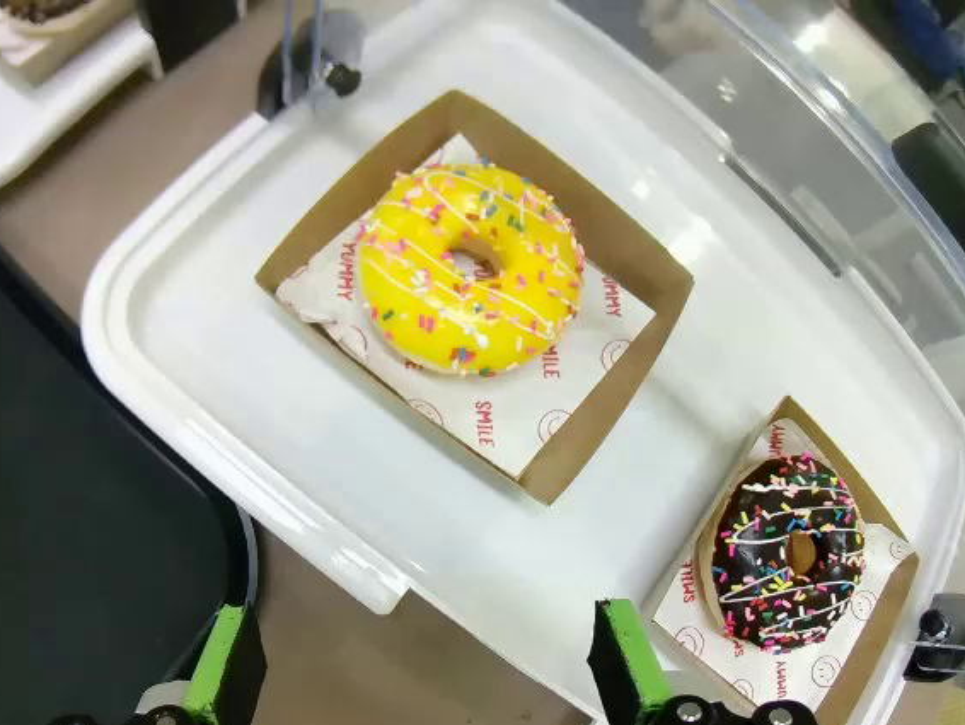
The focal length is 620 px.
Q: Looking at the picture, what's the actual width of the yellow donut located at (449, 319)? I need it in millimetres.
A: 89 millimetres.
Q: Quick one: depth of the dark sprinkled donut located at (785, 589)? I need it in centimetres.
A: 24.1 centimetres.
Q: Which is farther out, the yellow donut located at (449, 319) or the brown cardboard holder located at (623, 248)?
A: The brown cardboard holder.
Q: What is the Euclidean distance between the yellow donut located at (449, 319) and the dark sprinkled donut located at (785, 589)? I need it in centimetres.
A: 18.6 centimetres.
